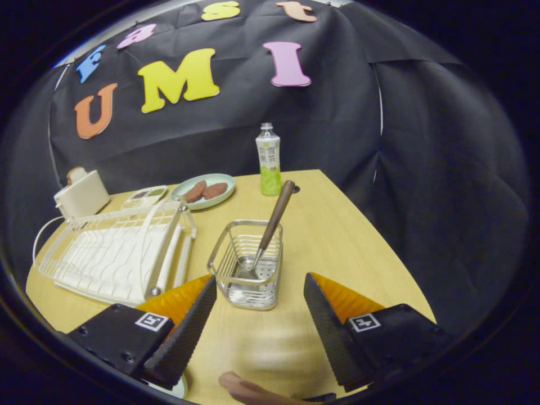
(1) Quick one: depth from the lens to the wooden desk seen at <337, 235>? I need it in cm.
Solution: Estimated at 32.3 centimeters.
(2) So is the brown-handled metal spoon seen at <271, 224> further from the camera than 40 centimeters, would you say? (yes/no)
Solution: no
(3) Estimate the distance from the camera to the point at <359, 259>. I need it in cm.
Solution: Its depth is about 26.3 centimeters.
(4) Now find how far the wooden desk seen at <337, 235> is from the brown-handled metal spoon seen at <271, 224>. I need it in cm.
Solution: The distance is about 17.9 centimeters.
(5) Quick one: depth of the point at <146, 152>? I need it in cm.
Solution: Estimated at 63.0 centimeters.
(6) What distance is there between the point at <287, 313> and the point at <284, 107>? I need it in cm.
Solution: I'd say 74.1 centimeters.
